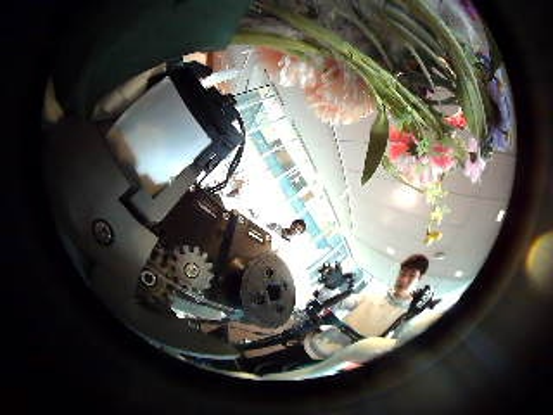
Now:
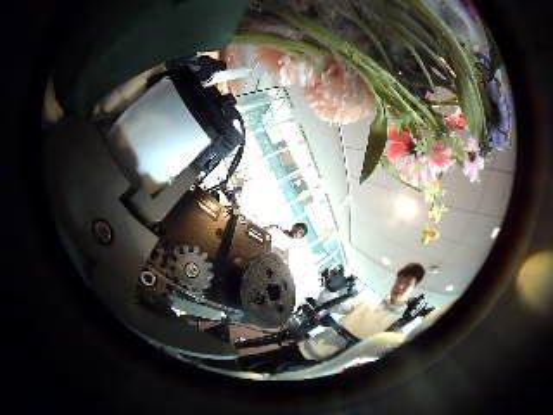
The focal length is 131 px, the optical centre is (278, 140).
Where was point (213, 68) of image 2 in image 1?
[202, 71]
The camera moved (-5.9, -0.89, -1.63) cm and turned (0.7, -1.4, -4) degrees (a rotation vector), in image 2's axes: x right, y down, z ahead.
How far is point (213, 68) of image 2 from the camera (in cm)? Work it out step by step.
Same point in image 1: (202, 71)
Lens distortion: too large to triangulate
Depth by eye ≈ 207.2 cm
